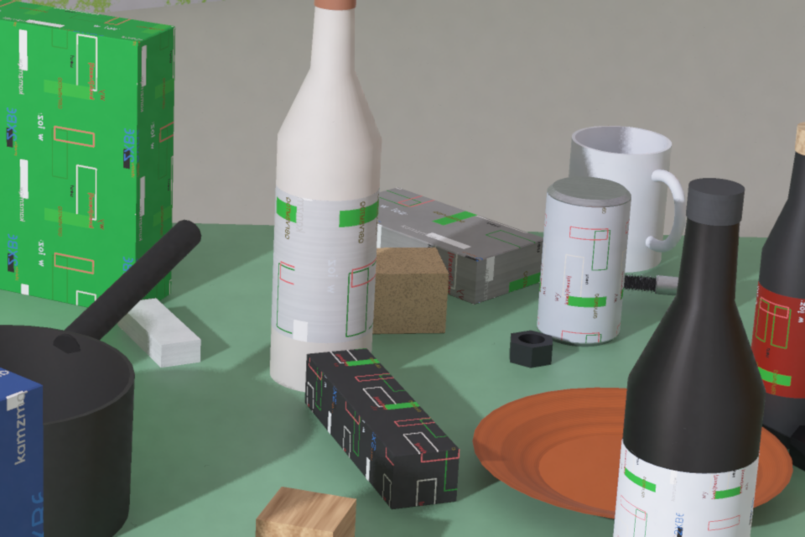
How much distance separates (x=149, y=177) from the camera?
1.813 meters

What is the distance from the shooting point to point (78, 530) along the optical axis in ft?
4.737

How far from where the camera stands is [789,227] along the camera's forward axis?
1.614m

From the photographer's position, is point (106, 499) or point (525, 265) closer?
point (106, 499)

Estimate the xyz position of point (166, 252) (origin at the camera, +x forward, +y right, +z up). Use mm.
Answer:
(1640, -167, 11)

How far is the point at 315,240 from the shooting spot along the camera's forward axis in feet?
5.472

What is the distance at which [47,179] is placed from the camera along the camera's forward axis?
182.5 cm

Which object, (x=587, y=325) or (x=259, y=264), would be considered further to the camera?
(x=259, y=264)

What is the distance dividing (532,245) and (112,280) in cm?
35.4

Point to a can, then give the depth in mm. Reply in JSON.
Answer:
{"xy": [584, 260], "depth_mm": 1793}

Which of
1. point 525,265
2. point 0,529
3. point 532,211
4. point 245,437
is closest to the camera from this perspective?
point 0,529

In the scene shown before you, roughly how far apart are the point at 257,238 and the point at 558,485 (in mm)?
537

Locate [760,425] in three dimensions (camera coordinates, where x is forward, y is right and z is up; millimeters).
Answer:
(1268, 197, -86)

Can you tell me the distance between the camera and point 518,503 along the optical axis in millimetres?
1551

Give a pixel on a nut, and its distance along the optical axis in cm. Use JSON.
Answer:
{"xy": [531, 349], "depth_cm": 177.0}

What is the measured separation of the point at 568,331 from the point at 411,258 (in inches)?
5.45

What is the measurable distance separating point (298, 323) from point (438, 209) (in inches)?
13.33

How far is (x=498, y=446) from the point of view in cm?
159.8

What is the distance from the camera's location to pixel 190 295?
1884 mm
